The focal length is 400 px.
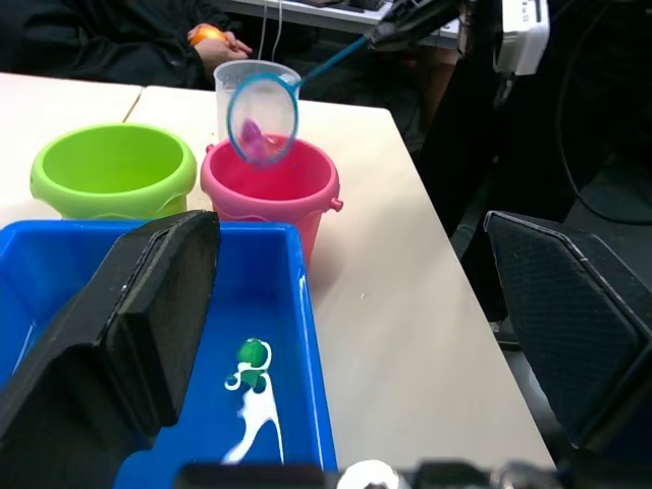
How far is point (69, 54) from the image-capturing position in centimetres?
74.3

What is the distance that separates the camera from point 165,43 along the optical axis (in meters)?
0.881

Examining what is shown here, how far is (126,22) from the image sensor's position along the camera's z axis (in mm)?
853

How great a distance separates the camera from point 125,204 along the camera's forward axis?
281 mm

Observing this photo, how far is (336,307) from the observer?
34.1cm

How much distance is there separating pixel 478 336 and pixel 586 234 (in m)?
0.293

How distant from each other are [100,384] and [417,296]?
1.093ft

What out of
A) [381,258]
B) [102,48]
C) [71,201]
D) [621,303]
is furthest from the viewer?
[102,48]

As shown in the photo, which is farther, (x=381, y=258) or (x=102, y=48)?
(x=102, y=48)

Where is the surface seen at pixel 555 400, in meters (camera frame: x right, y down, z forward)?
(0.043, 0.029, 0.073)

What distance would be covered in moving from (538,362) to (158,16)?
3.434 ft

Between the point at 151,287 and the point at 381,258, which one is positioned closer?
the point at 151,287

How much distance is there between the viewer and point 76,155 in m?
0.324

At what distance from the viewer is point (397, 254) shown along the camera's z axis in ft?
1.338

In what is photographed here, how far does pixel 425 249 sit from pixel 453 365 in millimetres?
139

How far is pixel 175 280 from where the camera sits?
69mm

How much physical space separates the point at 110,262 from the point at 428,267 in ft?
1.195

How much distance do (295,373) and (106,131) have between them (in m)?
0.262

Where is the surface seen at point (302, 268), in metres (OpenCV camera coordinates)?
(-0.014, 0.017, 0.264)

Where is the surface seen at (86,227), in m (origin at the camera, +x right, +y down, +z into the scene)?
(-0.161, -0.010, 0.270)

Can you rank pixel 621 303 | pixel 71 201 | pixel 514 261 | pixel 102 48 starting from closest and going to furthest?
pixel 621 303 → pixel 514 261 → pixel 71 201 → pixel 102 48

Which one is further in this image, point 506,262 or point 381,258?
point 381,258

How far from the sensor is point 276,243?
0.298 m
